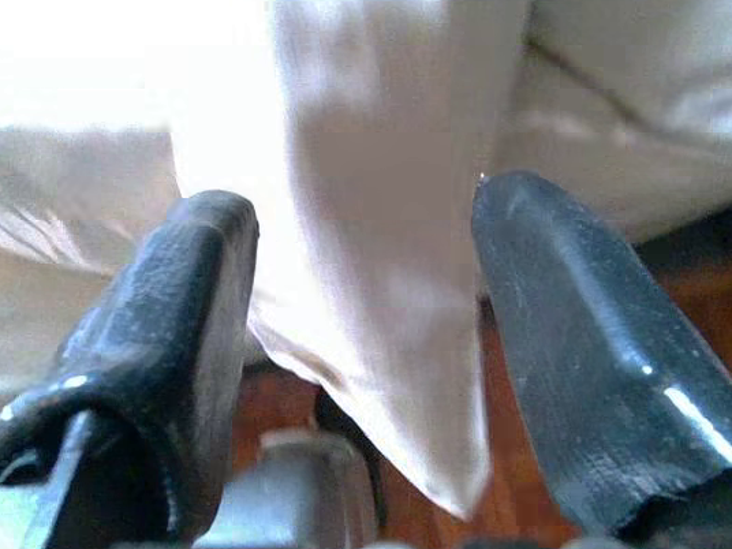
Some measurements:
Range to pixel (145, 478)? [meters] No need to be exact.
Roughly 0.06 m
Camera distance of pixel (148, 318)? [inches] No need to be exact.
Roughly 2 in
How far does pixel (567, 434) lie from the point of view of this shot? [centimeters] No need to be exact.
Roughly 7 cm
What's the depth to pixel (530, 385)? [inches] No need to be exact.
Roughly 3 in
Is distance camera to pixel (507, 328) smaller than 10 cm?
Yes
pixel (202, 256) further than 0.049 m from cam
Yes
